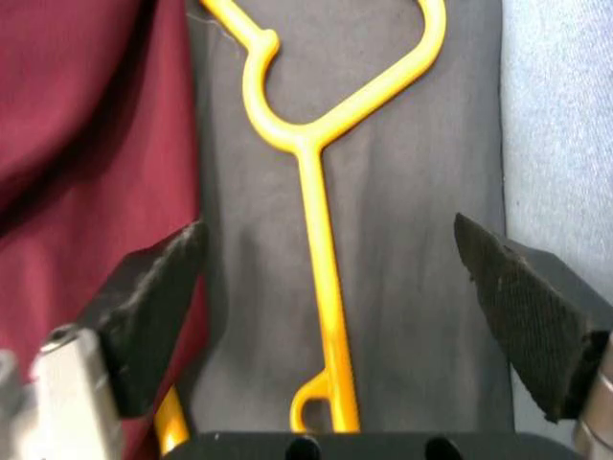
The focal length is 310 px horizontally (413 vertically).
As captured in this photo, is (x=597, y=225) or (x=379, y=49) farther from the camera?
(x=379, y=49)

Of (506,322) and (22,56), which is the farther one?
(22,56)

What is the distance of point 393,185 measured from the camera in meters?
0.17

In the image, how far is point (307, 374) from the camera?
15.8cm

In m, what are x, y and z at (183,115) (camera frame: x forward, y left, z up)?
(0.165, 0.064, 0.047)

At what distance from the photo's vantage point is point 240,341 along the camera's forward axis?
16.0 centimetres

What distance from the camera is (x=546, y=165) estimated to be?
0.13 meters

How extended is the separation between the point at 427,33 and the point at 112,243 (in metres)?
0.19

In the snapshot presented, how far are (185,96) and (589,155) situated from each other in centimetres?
18.1

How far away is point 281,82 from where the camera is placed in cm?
17.9

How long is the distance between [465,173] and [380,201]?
0.05m

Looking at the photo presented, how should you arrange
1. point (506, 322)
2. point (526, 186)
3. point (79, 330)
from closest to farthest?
point (79, 330)
point (506, 322)
point (526, 186)

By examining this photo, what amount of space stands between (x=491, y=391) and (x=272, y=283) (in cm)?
11.7

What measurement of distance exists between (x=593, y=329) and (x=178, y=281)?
0.11 m

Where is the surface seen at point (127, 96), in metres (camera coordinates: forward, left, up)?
(0.170, 0.097, 0.057)

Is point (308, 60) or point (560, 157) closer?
point (560, 157)

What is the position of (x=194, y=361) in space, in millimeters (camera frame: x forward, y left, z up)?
(160, 56, -50)

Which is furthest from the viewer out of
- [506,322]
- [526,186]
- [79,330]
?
[526,186]

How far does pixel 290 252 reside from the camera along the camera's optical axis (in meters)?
0.17

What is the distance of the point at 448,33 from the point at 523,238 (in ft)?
0.32

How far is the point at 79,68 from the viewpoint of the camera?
151 mm

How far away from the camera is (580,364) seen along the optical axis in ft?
0.23

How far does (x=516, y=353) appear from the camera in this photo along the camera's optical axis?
9.1 centimetres
